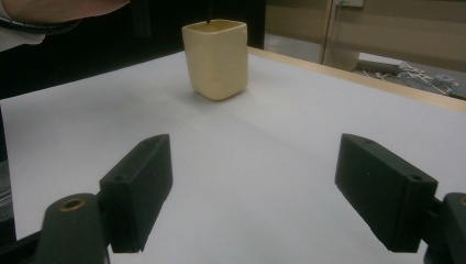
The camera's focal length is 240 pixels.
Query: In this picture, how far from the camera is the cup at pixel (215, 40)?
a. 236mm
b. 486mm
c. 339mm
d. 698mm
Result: c
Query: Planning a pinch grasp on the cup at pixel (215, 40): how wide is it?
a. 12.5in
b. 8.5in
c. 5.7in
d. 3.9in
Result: d
